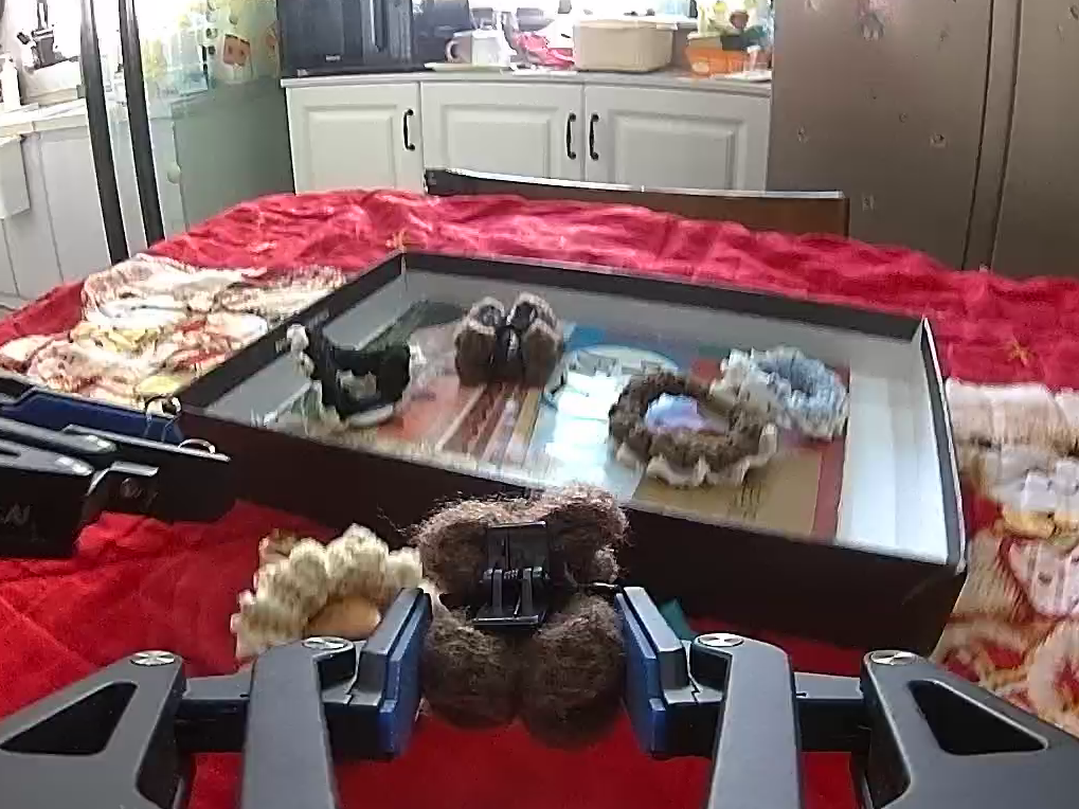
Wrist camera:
Looking at the picture, what's the actual width of the black plastic clasp located at [515, 592] in millimeters?
13 mm
Now find how far the black plastic clasp located at [515, 592] is from the furry brown hair clip located at [556, 678]. Give it in millimeters.
20 mm
What's the range from the camera to the box located at [856, 573] in millimeters?
229 mm
